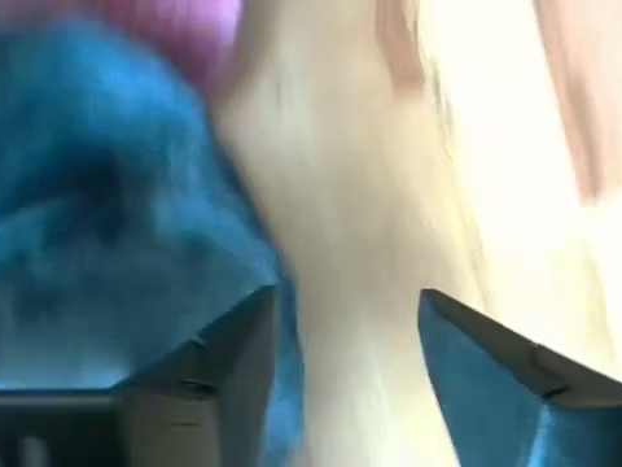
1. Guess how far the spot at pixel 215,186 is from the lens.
~14.3 centimeters
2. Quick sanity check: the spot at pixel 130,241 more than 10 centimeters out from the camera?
yes
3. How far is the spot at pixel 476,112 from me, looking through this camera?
~14.6 centimeters
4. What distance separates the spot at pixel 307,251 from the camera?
~14.8 centimeters
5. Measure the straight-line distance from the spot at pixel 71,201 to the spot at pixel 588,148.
~17.8 centimeters
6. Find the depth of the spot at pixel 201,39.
~13.7 centimeters
